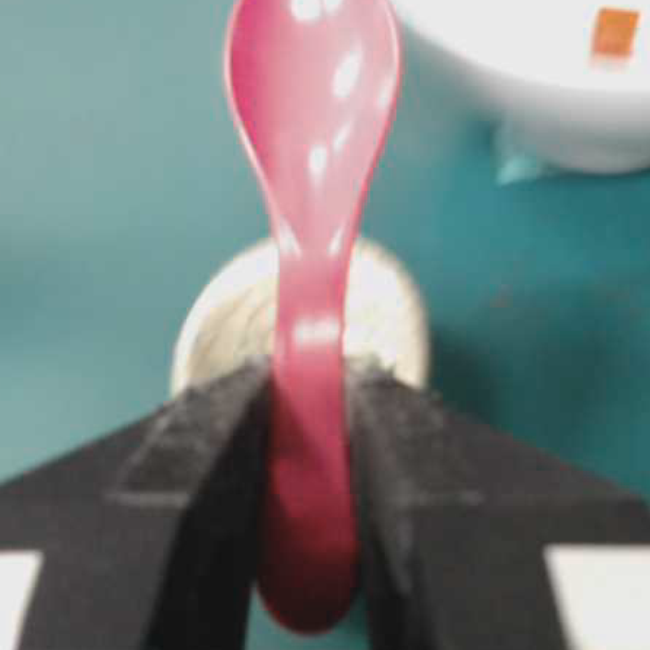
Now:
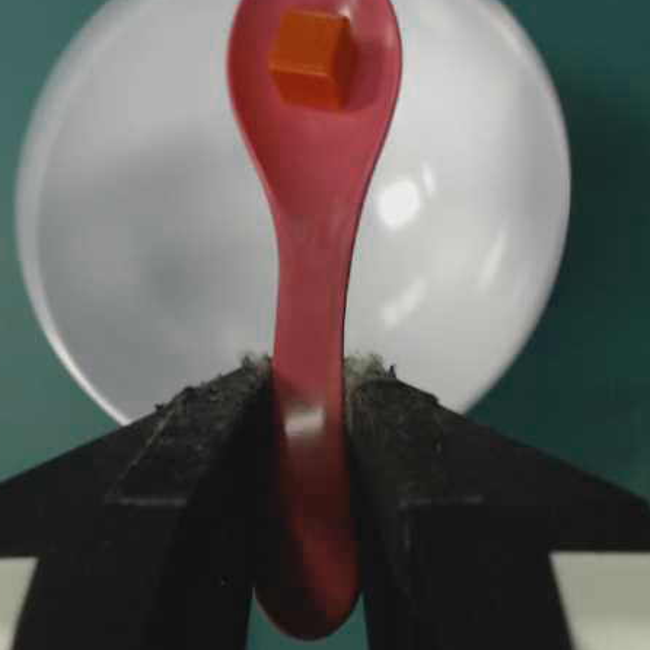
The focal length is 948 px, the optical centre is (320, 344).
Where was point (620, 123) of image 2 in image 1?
out of view
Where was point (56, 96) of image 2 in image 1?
out of view
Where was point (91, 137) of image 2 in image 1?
out of view
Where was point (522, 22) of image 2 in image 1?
out of view
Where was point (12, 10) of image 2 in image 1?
out of view
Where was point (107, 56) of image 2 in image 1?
out of view
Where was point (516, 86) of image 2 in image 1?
out of view
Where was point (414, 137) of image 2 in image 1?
out of view
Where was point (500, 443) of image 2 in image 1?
on the gripper
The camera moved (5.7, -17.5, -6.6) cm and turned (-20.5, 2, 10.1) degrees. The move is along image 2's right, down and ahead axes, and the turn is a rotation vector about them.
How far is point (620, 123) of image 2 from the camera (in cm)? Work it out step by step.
In image 1: out of view, so can't triangulate
Depth by eye ~ 32.0 cm
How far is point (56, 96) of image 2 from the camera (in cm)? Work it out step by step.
In image 1: out of view, so can't triangulate
Depth by eye ~ 28.2 cm
